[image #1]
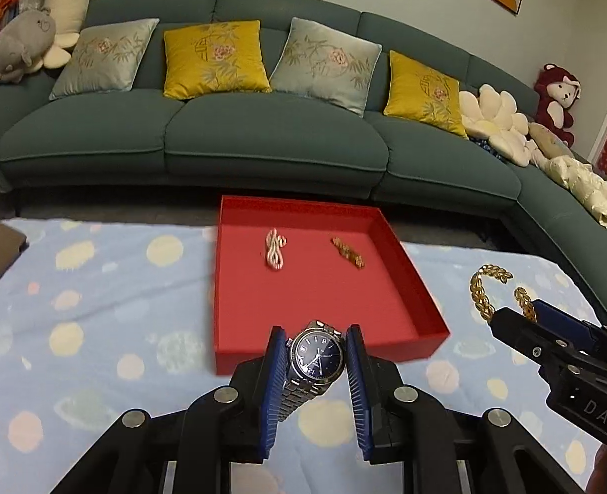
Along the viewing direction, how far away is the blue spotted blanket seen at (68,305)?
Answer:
27.7 cm
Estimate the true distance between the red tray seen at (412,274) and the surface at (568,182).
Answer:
142.6 cm
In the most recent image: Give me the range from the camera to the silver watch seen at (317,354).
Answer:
11.0 cm
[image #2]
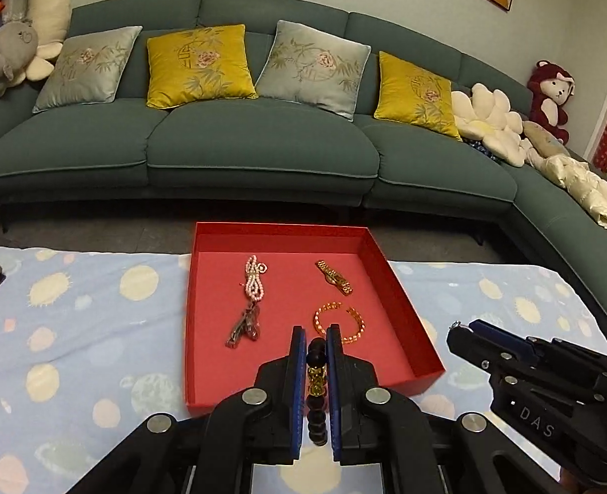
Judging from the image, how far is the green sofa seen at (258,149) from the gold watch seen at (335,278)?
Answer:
56.1 cm
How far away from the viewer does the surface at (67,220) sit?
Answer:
95.5 cm
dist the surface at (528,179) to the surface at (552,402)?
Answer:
142.0 cm
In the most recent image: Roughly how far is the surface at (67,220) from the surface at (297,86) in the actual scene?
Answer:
105.3 cm
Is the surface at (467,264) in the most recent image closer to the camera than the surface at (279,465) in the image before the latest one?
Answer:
no
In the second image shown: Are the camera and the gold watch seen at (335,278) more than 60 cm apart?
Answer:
no
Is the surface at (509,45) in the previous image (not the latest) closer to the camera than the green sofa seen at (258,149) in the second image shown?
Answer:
no
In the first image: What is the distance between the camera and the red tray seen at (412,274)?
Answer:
37.2 cm
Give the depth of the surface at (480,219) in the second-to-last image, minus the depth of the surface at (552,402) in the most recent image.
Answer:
132.9 cm
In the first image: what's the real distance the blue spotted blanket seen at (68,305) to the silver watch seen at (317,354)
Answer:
32.5 cm
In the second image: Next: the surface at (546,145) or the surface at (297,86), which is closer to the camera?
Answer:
the surface at (297,86)
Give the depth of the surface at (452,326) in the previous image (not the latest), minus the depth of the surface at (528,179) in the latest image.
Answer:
-73.9 cm
